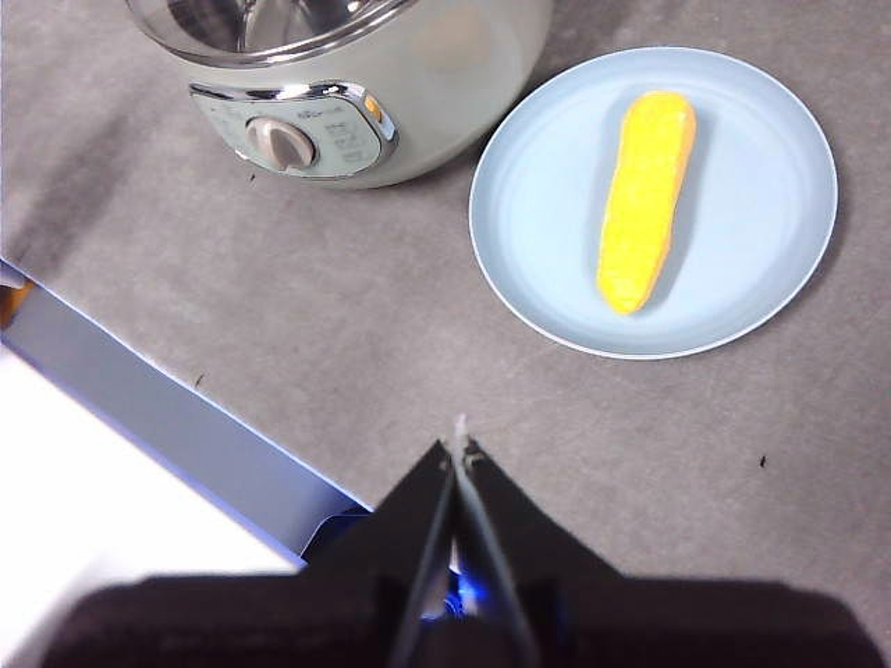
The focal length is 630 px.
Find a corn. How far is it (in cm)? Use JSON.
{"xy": [645, 198], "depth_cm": 34.3}
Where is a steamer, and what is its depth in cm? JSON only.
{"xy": [350, 82], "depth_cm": 32.8}
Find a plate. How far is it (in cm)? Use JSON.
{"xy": [767, 195], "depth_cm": 35.9}
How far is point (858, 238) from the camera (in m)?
0.342
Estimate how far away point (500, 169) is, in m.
0.402
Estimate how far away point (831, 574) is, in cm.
29.5
